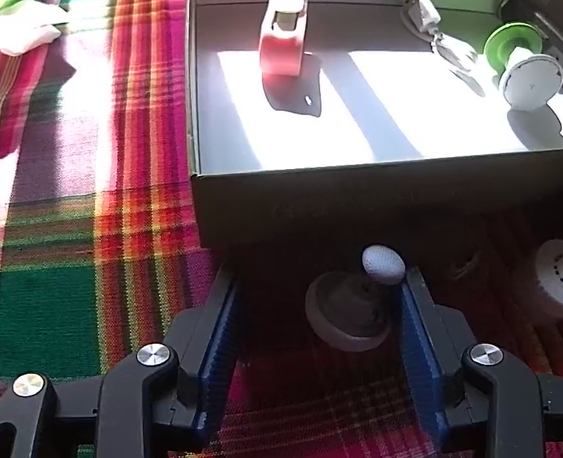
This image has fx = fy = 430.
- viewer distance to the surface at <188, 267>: 13.5 cm.
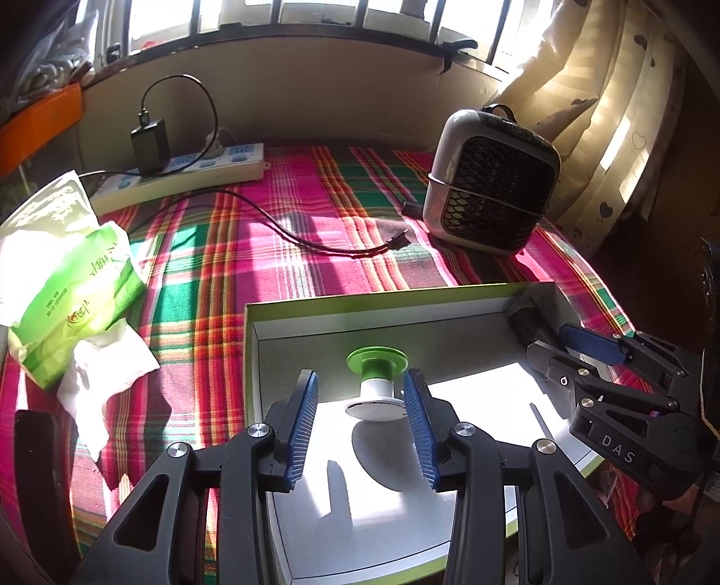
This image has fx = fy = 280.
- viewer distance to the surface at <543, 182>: 19.0 cm.
